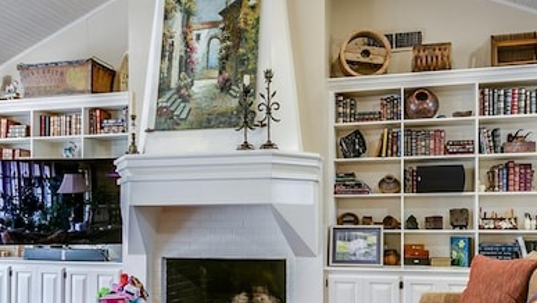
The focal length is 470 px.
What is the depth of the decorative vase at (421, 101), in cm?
387.1
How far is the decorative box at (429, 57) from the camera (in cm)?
386.9
